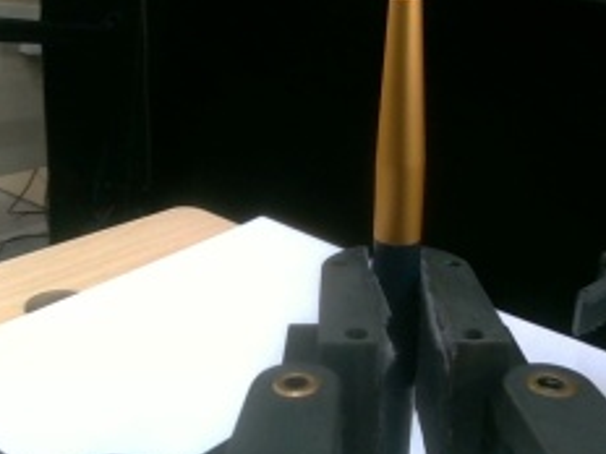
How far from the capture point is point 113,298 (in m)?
0.431

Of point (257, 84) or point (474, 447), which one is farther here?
point (257, 84)

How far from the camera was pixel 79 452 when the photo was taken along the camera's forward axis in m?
0.291

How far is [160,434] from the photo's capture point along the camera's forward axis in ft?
1.030

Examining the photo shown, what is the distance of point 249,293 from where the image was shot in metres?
0.476

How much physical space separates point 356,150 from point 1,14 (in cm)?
88.9

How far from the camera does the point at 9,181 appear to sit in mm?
1951

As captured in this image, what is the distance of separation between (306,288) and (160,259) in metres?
0.131

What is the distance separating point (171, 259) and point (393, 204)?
434mm

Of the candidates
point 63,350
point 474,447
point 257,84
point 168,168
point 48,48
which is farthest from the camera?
point 168,168

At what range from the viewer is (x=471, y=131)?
1.119 metres

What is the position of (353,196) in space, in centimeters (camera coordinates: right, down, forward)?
(11.6, -6.7, 128.0)

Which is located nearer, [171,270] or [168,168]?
[171,270]

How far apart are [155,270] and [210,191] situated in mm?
1004

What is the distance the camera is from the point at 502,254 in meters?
1.145

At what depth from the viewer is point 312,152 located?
1.303 m

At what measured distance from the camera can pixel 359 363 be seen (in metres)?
0.075

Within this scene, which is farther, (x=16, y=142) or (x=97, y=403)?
(x=16, y=142)

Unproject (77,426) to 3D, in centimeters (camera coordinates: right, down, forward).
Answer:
(-12.2, 10.8, 30.7)

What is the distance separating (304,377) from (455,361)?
0.066 ft

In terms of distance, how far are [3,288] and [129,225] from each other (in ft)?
0.534

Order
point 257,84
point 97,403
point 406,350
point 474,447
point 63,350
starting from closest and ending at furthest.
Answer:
point 474,447
point 406,350
point 97,403
point 63,350
point 257,84

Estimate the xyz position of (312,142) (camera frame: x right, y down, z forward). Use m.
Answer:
(0.023, -0.191, 1.297)
